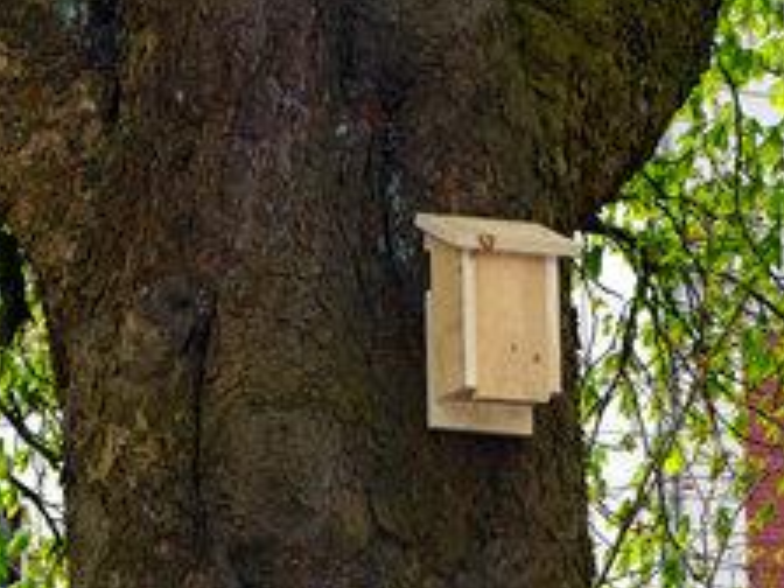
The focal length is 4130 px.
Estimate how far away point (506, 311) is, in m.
6.113
